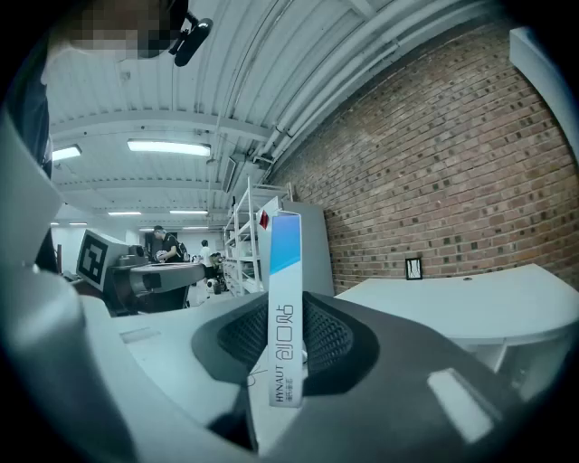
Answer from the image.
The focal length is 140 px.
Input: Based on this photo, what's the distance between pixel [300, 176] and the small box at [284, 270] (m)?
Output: Approximately 1.855 m.
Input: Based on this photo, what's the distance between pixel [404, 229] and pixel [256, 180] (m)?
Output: Approximately 2.582 m.
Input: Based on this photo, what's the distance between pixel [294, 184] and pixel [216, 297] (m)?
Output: Approximately 3.383 m.
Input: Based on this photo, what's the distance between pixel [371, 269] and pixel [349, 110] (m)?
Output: Approximately 1.548 m.
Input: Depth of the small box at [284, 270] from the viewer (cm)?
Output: It's 9.9 cm away.
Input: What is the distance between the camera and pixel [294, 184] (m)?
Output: It's roughly 1.943 m from the lens.
